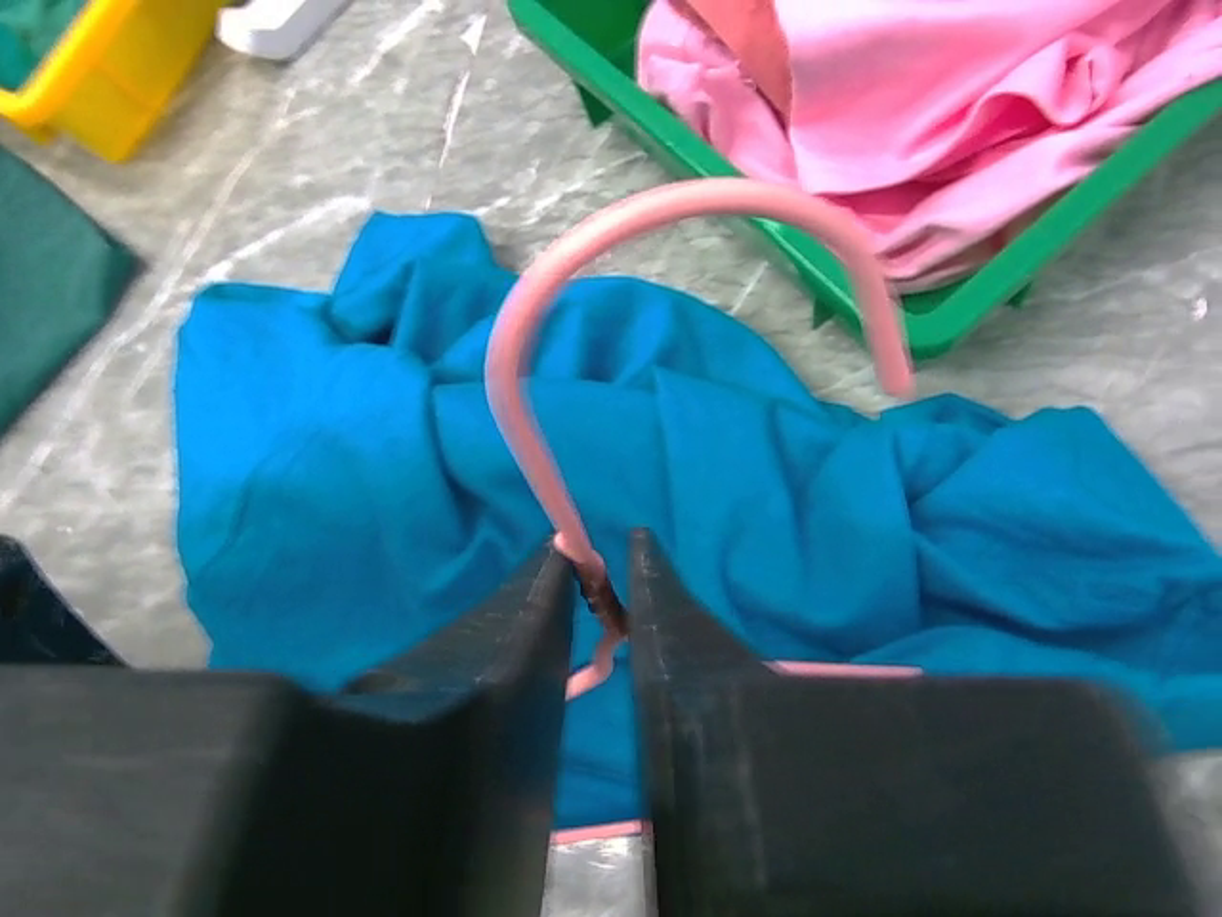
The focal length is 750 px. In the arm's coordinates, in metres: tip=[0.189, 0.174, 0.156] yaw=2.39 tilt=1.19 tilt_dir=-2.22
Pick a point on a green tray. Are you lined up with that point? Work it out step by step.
Green tray: pixel (569, 37)
Where the gripper would land, going straight down: (715, 617)
Gap right in the picture: about -0.043 m
Gap up in the picture: about 0.229 m
Picture right, in the arm's axes = (cos(yaw), sin(yaw)) = (cos(2.39), sin(2.39)) = (-0.731, 0.683)
Picture up, in the arm's axes = (-sin(yaw), cos(yaw)) = (-0.683, -0.731)
Move = gap right * picture right + gap up * picture up = -0.043 * (-0.731, 0.683) + 0.229 * (-0.683, -0.731) = (-0.125, -0.197) m
Target = tip + move = (0.189, 0.174) + (-0.125, -0.197) = (0.064, -0.023) m
Length of the move = sqrt((-0.125)^2 + (-0.197)^2) = 0.233 m
Lined up (within 0.02 m)? 0.233 >= 0.02, so no
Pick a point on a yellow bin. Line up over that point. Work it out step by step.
Yellow bin: pixel (117, 67)
Where the gripper would land, going straight down: (715, 617)
Gap right in the picture: about -0.310 m
Gap up in the picture: about 0.293 m
Picture right, in the arm's axes = (cos(yaw), sin(yaw)) = (cos(2.39), sin(2.39)) = (-0.731, 0.683)
Picture up, in the arm's axes = (-sin(yaw), cos(yaw)) = (-0.683, -0.731)
Move = gap right * picture right + gap up * picture up = -0.310 * (-0.731, 0.683) + 0.293 * (-0.683, -0.731) = (0.026, -0.426) m
Target = tip + move = (0.189, 0.174) + (0.026, -0.426) = (0.215, -0.252) m
Length of the move = sqrt(0.026^2 + (-0.426)^2) = 0.427 m
Lined up already (within 0.02 m)? 0.427 >= 0.02, so no
